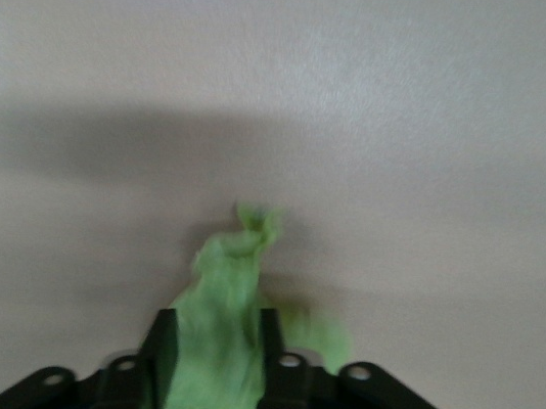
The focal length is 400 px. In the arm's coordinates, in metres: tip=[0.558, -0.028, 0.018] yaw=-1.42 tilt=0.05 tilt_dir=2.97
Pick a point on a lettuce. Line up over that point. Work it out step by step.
Lettuce: pixel (222, 348)
Going straight down, the gripper lands at: (218, 320)
Error right in the picture: about 0.001 m
Error up in the picture: about -0.011 m
Picture right, in the arm's axes = (cos(yaw), sin(yaw)) = (cos(-1.42), sin(-1.42)) = (0.150, -0.989)
Picture up, in the arm's axes = (-sin(yaw), cos(yaw)) = (0.989, 0.150)
Move = error right * picture right + error up * picture up = 0.001 * (0.150, -0.989) + (-0.011) * (0.989, 0.150) = (-0.011, -0.003) m
Target = tip + move = (0.558, -0.028) + (-0.011, -0.003) = (0.547, -0.031) m
Distance to move = sqrt((-0.011)^2 + (-0.003)^2) = 0.011 m
Lined up already (within 0.02 m)? 0.011 < 0.02, so yes
